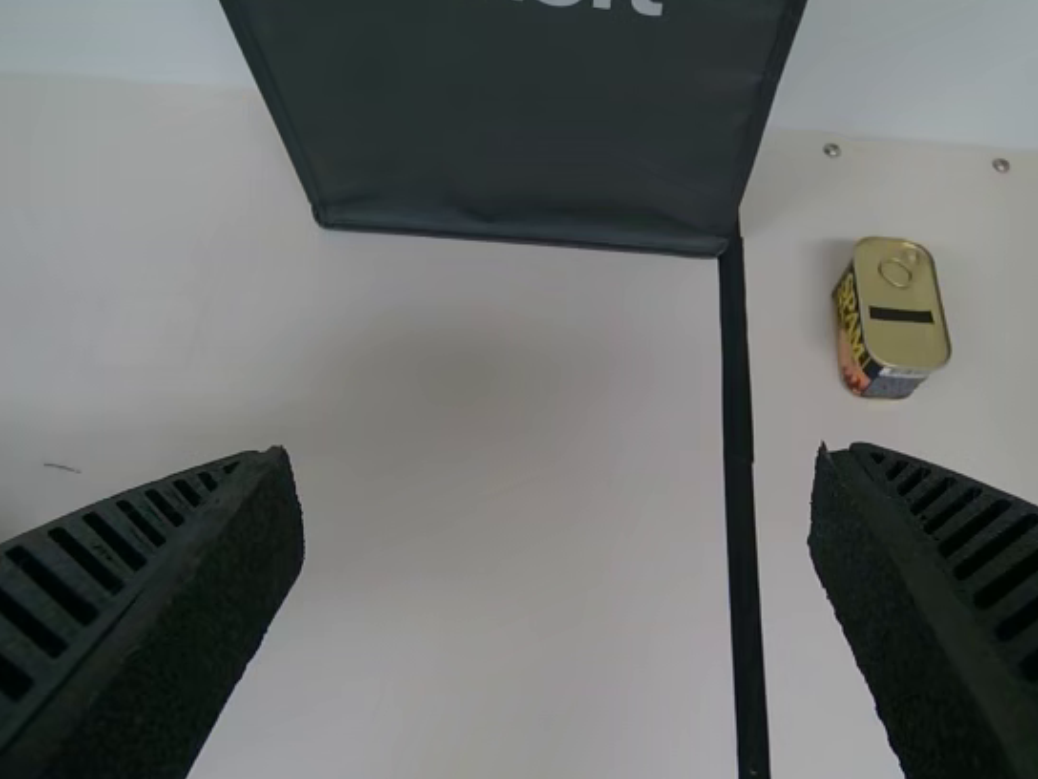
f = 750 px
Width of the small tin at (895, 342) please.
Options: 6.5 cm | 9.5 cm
6.5 cm
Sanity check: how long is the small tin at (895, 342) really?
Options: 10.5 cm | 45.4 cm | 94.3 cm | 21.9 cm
10.5 cm
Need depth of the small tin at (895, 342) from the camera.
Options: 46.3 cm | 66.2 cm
46.3 cm
